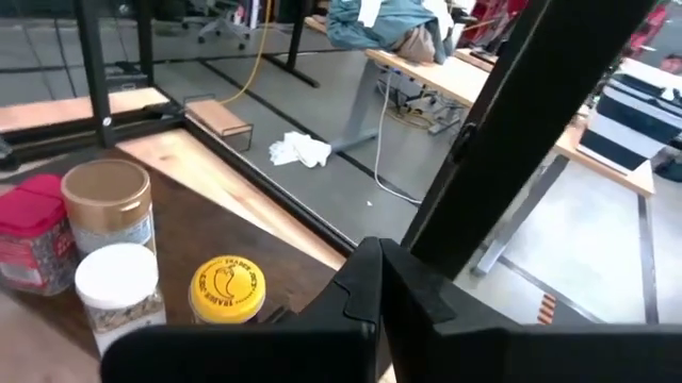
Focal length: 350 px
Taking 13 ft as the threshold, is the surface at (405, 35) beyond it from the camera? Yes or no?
No
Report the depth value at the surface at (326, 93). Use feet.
10.6 ft
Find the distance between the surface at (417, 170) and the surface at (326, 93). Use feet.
4.1 ft
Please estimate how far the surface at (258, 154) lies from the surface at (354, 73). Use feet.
6.9 ft
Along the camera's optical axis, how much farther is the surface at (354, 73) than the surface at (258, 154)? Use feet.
5.5 ft
